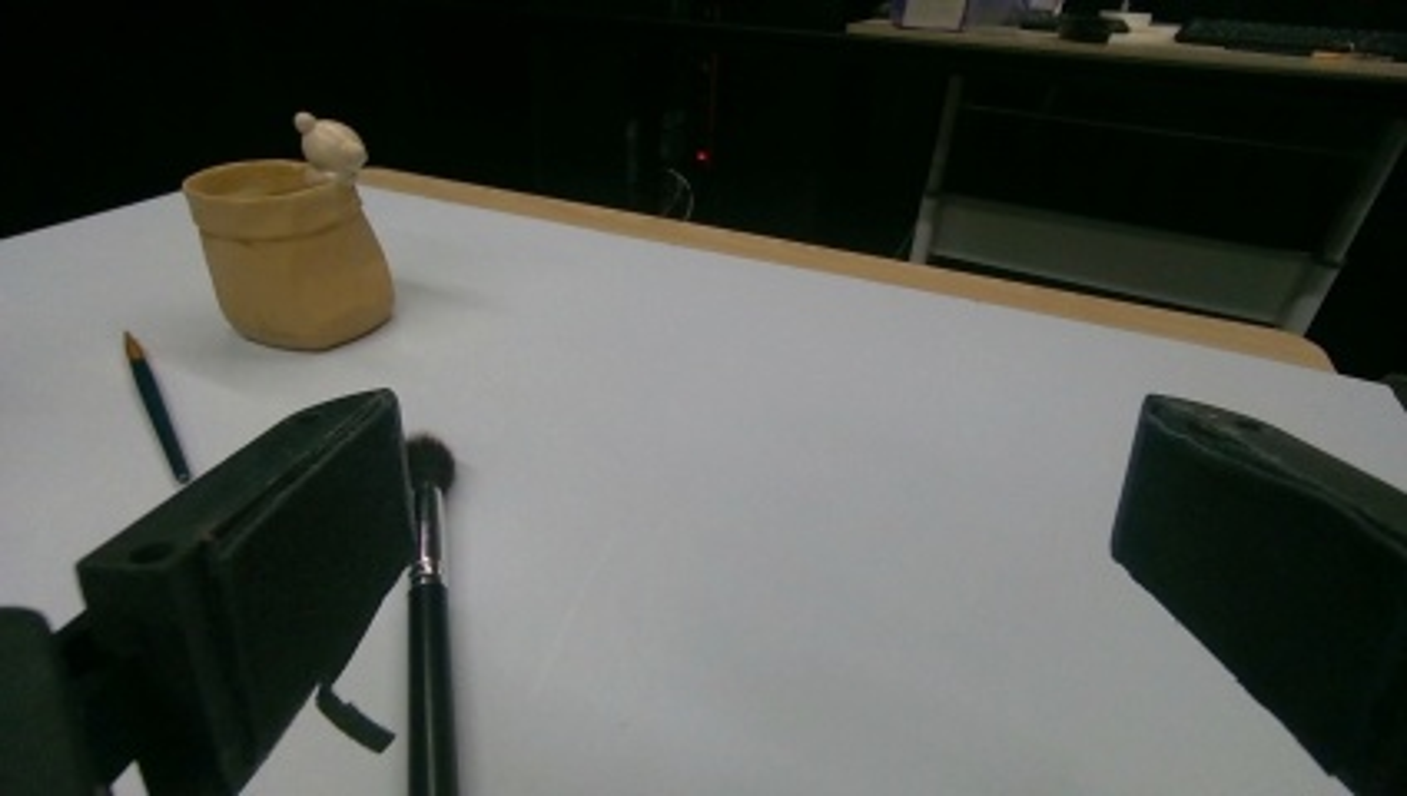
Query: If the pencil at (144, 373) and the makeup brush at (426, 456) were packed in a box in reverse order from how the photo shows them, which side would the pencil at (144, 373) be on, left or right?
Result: right
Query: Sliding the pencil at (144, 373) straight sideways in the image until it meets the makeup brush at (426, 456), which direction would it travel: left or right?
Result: right
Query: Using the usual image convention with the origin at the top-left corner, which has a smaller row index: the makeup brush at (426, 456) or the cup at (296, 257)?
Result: the cup
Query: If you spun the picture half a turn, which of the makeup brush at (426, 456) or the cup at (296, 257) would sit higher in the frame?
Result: the makeup brush
